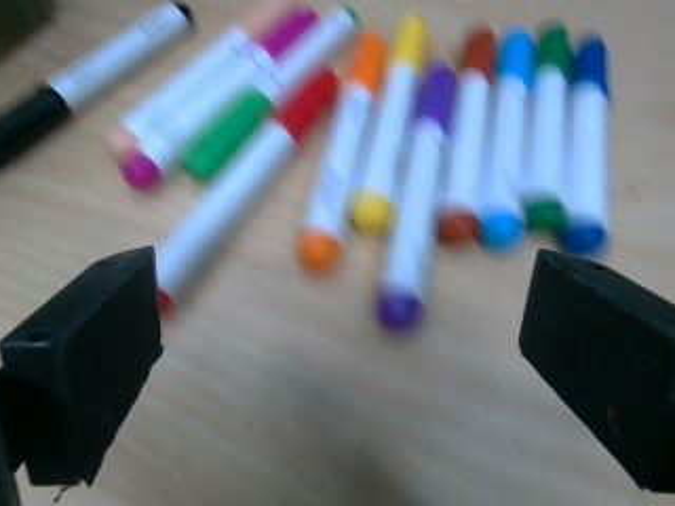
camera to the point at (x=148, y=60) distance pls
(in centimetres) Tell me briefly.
The point at (x=148, y=60) has a depth from the camera of 21.7 cm.

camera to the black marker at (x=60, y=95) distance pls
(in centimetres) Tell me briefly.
The black marker at (x=60, y=95) has a depth from the camera of 18.1 cm.

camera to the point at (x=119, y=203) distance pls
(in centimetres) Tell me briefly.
The point at (x=119, y=203) has a depth from the camera of 17.0 cm.

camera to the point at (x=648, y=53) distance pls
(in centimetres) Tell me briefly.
The point at (x=648, y=53) has a depth from the camera of 26.4 cm.

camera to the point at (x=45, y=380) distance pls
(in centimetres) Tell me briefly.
The point at (x=45, y=380) has a depth from the camera of 5.7 cm.

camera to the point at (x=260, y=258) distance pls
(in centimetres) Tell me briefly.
The point at (x=260, y=258) has a depth from the camera of 16.4 cm.

